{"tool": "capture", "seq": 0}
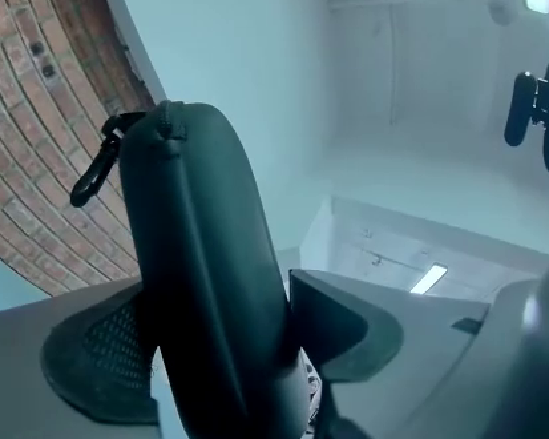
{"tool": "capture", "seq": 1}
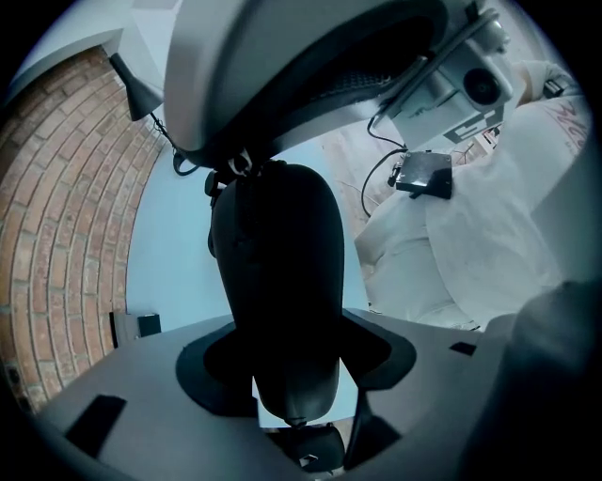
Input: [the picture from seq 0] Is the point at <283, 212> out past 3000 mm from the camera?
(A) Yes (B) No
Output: (B)
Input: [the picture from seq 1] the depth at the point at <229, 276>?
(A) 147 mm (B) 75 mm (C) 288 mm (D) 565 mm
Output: (B)
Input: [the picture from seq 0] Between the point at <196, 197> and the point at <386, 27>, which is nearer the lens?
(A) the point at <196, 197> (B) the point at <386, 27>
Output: (A)
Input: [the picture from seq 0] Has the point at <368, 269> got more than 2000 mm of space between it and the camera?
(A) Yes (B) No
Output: (A)
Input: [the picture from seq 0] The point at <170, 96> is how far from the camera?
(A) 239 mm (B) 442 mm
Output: (B)
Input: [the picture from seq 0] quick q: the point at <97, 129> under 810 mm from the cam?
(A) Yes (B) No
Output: (A)
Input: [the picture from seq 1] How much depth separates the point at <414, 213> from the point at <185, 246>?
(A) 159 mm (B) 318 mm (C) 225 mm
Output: (A)
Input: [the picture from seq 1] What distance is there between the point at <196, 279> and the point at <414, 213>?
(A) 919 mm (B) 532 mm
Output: (B)
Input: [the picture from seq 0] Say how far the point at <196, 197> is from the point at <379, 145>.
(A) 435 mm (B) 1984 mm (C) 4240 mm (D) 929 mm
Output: (B)
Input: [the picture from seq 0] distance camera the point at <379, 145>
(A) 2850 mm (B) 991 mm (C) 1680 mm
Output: (C)
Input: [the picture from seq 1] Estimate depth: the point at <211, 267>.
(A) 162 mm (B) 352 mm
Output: (B)
